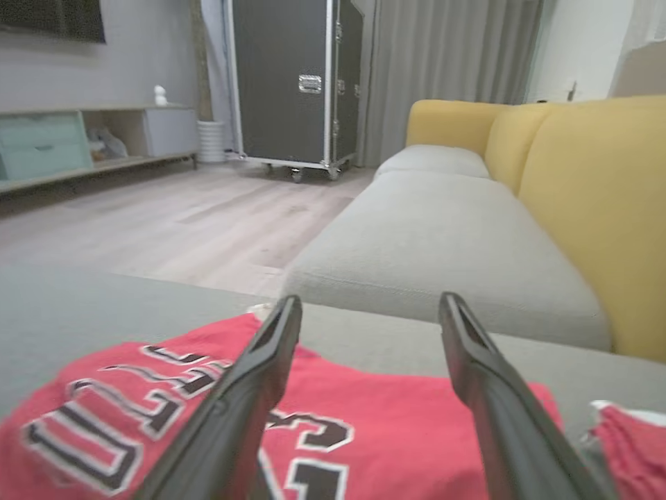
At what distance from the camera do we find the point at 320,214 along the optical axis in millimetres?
2010

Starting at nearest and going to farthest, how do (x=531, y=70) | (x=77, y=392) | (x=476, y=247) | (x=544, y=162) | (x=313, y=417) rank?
1. (x=77, y=392)
2. (x=313, y=417)
3. (x=476, y=247)
4. (x=544, y=162)
5. (x=531, y=70)

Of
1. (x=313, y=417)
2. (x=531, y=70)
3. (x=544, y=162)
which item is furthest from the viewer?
(x=531, y=70)

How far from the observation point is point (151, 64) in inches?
112.71

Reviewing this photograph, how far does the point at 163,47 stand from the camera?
294.7 centimetres

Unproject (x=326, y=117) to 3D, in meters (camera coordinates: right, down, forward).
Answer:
(-0.041, -0.920, 2.491)

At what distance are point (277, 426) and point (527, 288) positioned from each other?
19.58 inches

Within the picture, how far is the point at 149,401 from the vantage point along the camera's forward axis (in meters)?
0.188

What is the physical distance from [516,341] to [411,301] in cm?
20.2

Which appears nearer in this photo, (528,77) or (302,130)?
(302,130)

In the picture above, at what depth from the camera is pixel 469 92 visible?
312.7 centimetres

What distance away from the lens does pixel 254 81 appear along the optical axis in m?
2.545

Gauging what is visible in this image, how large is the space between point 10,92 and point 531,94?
3497mm

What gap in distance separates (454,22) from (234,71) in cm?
193.0

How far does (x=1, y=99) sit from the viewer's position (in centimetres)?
196.8

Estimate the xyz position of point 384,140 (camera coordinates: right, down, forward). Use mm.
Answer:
(519, -1085, 3479)

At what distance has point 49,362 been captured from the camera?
0.308m

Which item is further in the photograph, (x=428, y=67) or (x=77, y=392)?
(x=428, y=67)

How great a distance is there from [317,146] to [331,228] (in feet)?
6.334

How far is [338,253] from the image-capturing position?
2.070 feet

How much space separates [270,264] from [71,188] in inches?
69.24

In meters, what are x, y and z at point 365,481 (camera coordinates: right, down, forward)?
(0.016, 0.115, 0.160)

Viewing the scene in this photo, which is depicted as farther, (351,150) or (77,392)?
(351,150)
